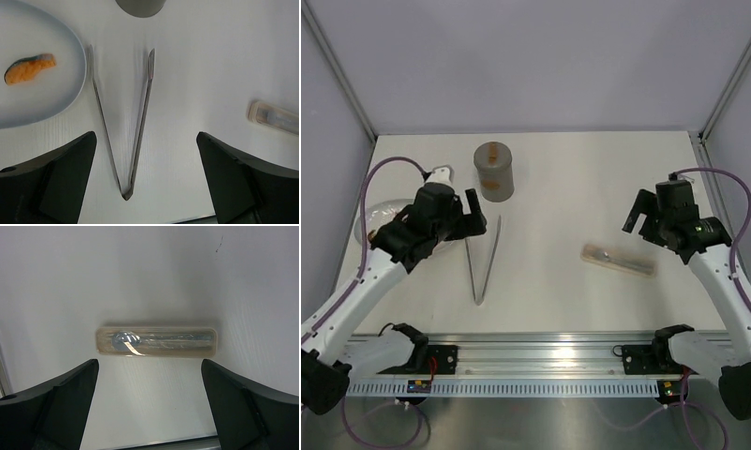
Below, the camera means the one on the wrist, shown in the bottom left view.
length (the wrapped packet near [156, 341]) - 20 centimetres.
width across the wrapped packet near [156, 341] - 5 centimetres.
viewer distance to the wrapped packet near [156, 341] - 30 centimetres.
